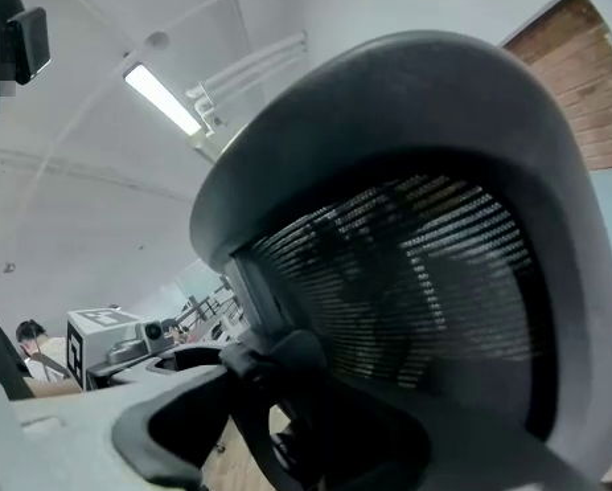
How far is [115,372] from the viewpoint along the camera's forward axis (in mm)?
97

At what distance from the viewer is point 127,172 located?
236.5 cm

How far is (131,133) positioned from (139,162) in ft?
2.165

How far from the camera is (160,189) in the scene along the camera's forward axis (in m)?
3.417

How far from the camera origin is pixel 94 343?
0.336 feet

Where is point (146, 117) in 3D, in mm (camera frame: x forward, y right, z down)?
(1864, -1923, -1725)

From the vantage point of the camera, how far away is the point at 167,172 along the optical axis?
317.5 cm

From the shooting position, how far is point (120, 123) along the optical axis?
5.382ft

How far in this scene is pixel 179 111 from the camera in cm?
165.3

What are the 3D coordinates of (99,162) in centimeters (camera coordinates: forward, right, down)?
(176.9, -266.1, -124.5)

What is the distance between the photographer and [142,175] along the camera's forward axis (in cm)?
269.1

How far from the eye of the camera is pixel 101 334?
0.371 feet

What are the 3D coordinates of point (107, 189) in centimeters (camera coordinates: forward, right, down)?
(233.9, -320.6, -105.8)

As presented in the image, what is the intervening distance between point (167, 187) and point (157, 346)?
4.502m

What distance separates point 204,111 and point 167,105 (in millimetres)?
410
